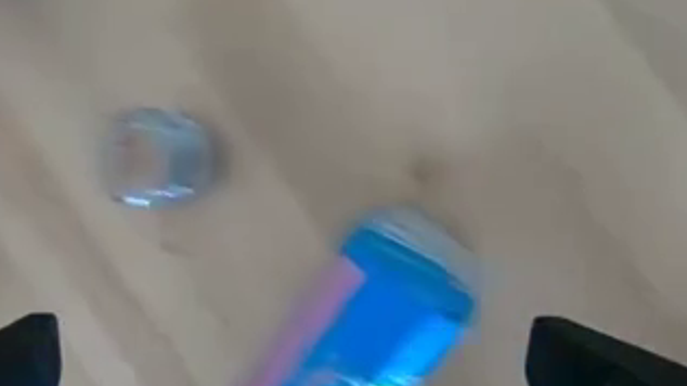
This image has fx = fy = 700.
### Checking: how far is the surface at (313, 237) from my camera right now in cm?
31.5cm

### Distance, the surface at (79, 200) to the surface at (594, 226) in cm?
23.1cm

### How far apart are the surface at (367, 384) and the surface at (610, 202) in real space, point to point in cm?
15.3cm

### Say the depth of the surface at (33, 241). (Unit: cm)
34.0cm

### Which sits in front relative to the camera, the surface at (618, 161) or the surface at (367, 384)?
the surface at (367, 384)

